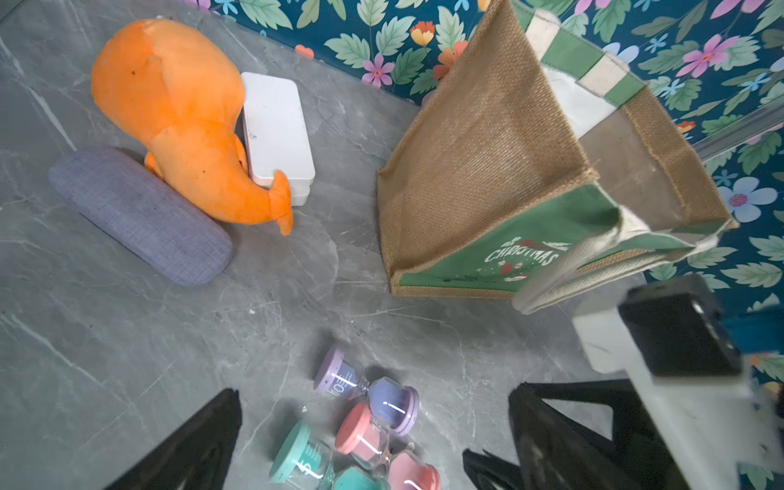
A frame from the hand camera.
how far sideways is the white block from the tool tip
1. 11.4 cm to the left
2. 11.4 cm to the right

1.

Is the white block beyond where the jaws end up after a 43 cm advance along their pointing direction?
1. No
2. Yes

1.

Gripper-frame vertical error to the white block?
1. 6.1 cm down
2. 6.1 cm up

2.

